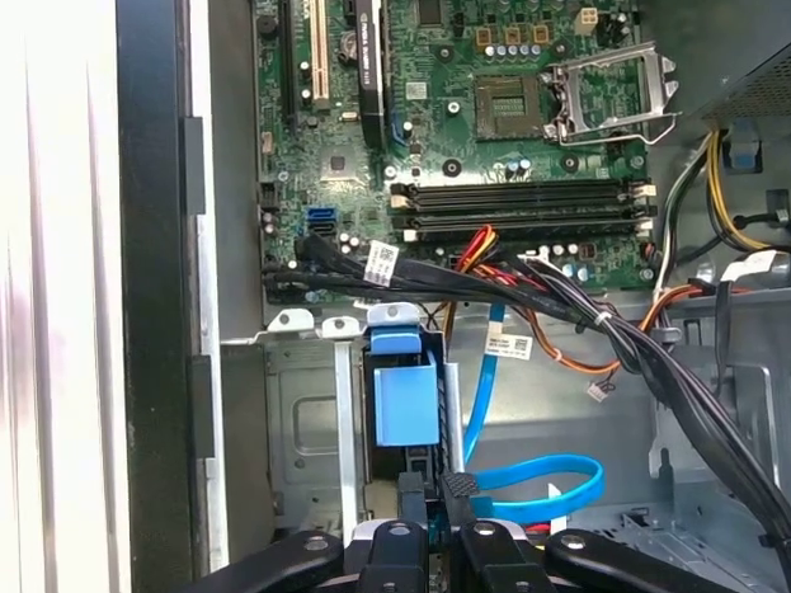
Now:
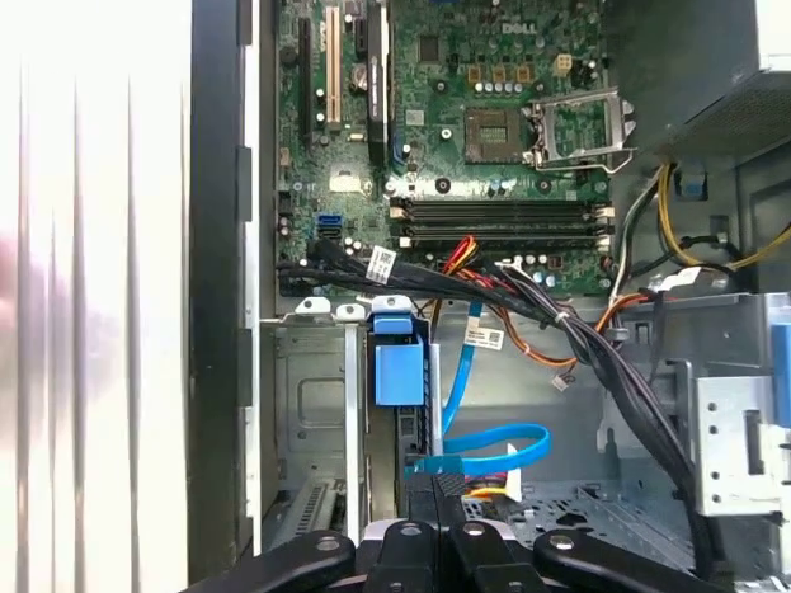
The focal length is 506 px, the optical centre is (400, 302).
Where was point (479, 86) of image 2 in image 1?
[490, 51]
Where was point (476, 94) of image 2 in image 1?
[487, 60]
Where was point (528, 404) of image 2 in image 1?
[562, 418]
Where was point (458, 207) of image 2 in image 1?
[471, 192]
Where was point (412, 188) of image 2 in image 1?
[415, 173]
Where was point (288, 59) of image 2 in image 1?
[267, 29]
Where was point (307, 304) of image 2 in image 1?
[284, 319]
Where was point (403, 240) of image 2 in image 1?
[407, 233]
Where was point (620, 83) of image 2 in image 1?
[656, 37]
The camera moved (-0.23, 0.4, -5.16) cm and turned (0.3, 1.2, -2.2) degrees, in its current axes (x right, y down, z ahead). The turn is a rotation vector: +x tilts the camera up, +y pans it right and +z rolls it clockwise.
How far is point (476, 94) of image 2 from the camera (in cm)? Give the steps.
Match in image 1: (487, 60)
Lens distortion: small
Corrected for the turn = (487, 60) rotated by (-0.3, -1.2, 2.2) degrees = (485, 67)
Shift in y = 67 - 94 = -27 px
Pixels from centre = 67 - 302 = -235 px
Depth = (focal length * move down - pixels from centre * move ahead) / shift = (506 * 0.4 - (-235) * (-5.16)) / (-27) = (202.4 - 1212.6) / (-27) = -1010.2 / (-27) = 37.4 cm
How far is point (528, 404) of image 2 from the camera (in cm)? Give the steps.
Match in image 1: (562, 418)
Lens distortion: small
Corrected for the turn = (562, 418) rotated by (-0.3, -1.2, 2.2) degrees = (546, 426)
Shift in y = 426 - 404 = 22 px
Pixels from centre = 426 - 302 = 124 px
Depth = (focal length * move down - pixels from centre * move ahead) / shift = (506 * 0.4 - 124 * (-5.16)) / 22 = (202.4 - (-639.84)) / 22 = 842.24 / 22 = 38.3 cm
